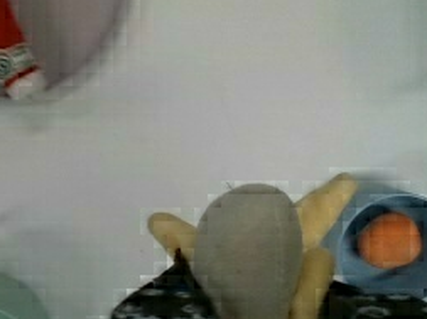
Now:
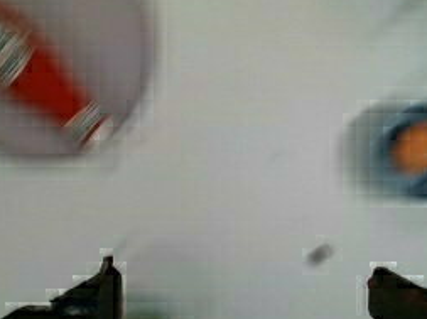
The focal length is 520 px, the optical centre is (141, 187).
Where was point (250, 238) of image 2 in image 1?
hidden
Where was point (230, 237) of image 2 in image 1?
hidden
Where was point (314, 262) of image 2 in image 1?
out of view
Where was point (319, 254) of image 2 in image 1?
out of view
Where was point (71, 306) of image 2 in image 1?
on the gripper
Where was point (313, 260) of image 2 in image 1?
out of view
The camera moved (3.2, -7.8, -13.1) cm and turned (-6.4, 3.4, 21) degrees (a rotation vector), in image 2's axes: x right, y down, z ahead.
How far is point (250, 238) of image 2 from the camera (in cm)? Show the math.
Match in image 1: hidden, so can't triangulate
Estimated depth ≈ 56.1 cm
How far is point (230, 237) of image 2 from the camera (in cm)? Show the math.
Match in image 1: hidden, so can't triangulate
Estimated depth ≈ 56.0 cm
